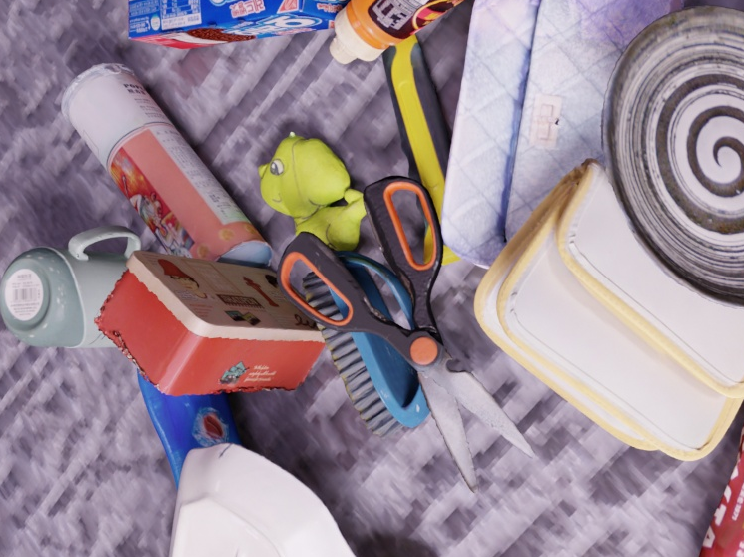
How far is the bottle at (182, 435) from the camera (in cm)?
74.2
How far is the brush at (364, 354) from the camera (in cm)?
66.7
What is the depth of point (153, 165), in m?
0.71
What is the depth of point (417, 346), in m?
0.62
